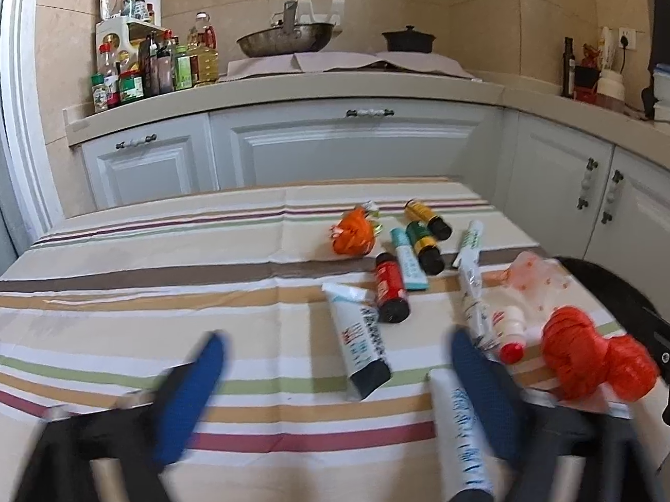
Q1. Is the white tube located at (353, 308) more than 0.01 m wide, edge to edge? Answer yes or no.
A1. Yes

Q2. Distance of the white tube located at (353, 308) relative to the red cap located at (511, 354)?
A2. 0.115 m

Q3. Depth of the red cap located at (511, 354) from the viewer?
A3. 0.181 m

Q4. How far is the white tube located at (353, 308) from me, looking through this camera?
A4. 0.212 m

